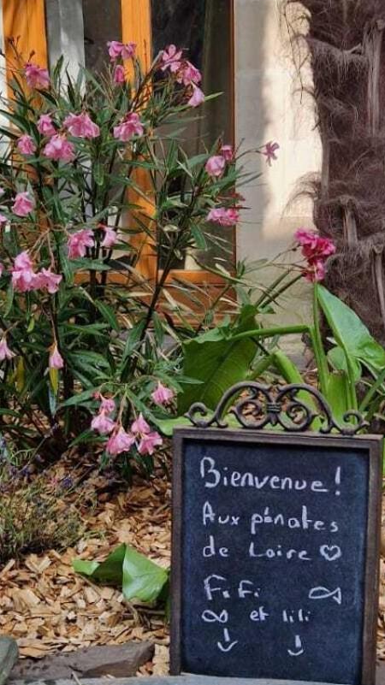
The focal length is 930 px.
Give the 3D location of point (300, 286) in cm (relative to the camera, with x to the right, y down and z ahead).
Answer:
(49, -26, 427)

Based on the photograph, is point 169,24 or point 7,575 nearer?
point 7,575

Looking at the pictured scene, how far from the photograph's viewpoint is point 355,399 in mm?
2408

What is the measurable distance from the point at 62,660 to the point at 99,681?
0.24 m

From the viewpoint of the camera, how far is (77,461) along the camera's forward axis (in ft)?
9.11

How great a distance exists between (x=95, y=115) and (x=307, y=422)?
1.29 metres

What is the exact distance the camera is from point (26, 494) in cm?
235

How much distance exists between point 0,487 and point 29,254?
2.04 feet

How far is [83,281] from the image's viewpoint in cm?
284

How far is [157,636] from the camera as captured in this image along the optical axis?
2.10m

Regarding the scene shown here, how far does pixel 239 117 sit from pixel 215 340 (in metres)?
2.15

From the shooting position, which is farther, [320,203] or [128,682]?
[320,203]

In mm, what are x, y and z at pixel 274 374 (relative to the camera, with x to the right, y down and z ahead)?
(261, 105, 3006)

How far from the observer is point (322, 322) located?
2927 millimetres

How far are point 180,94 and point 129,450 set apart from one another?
104 cm

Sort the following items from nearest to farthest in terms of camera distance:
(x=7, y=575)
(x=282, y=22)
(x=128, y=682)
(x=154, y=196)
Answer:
(x=128, y=682)
(x=7, y=575)
(x=154, y=196)
(x=282, y=22)

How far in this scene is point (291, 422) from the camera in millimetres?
1741

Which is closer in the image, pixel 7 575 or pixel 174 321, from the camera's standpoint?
pixel 7 575

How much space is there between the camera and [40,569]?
2.35m

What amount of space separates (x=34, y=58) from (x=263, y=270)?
1.60m

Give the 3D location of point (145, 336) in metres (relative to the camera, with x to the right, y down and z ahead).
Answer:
(-0.13, -0.02, 2.65)

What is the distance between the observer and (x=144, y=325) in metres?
2.58

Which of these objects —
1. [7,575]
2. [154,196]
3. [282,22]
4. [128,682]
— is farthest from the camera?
[282,22]
